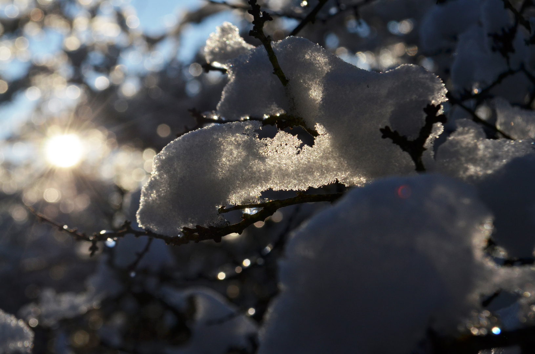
(1) Checking: how far is the spot at (192, 202) from the spot at (238, 94)?
A) 6 cm
B) 2 cm
C) 3 cm
D) 4 cm
Solution: A) 6 cm
(2) How far would I have to move to get from the spot at (415, 111) to the dark bare twig at (198, 229) in a straight line?
A) 17 cm
B) 6 cm
C) 10 cm
D) 3 cm
Solution: C) 10 cm
(3) What distance separates the spot at (512, 213) from the camera?
A) 3 cm
B) 6 cm
C) 17 cm
D) 10 cm
Solution: C) 17 cm
(4) Depth estimate for the dark bare twig at (198, 229), please.
A) 12 cm
B) 20 cm
Solution: B) 20 cm
